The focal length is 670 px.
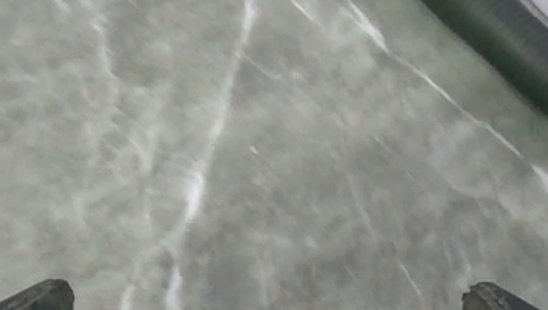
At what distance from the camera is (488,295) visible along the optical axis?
0.129m

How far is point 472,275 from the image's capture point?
224 millimetres

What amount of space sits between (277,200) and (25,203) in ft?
0.302

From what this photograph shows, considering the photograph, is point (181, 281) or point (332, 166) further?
point (332, 166)

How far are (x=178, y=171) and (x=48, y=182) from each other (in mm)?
48

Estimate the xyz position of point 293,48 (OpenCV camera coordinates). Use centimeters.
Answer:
(0.8, -4.4, 28.7)

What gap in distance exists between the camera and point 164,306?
0.725 ft

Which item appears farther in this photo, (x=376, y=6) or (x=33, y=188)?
(x=376, y=6)

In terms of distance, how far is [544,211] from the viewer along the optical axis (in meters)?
0.238

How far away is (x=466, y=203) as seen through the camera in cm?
24.0

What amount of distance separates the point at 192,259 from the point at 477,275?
0.320 ft

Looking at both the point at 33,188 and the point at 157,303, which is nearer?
the point at 157,303

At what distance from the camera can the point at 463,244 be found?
0.757ft

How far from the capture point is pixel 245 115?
26.7 cm

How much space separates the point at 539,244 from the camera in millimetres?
230

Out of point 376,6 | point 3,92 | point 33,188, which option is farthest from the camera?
point 376,6

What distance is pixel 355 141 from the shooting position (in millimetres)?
258

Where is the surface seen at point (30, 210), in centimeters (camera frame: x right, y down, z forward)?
(-8.8, 2.0, 24.5)

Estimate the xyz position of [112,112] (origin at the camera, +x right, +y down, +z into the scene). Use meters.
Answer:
(-0.064, -0.016, 0.270)

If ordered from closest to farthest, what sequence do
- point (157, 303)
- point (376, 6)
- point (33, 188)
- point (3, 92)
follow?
point (157, 303) < point (33, 188) < point (3, 92) < point (376, 6)

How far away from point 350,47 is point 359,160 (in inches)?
2.29

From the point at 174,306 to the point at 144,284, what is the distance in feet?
0.044

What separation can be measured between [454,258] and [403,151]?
0.047m
